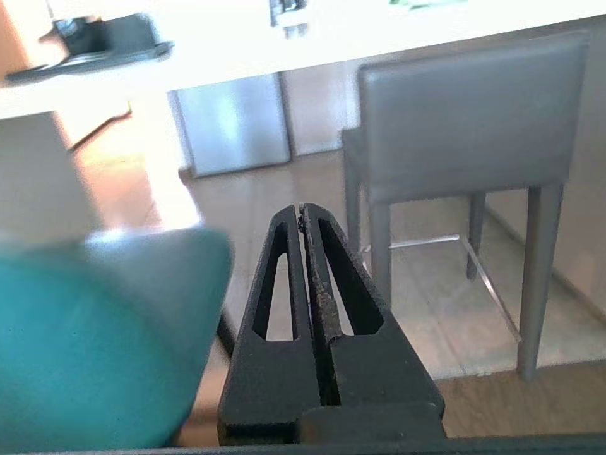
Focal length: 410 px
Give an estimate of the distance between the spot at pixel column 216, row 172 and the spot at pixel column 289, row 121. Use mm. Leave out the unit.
569

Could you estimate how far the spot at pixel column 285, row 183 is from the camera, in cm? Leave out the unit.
232

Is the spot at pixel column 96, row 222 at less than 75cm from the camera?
No

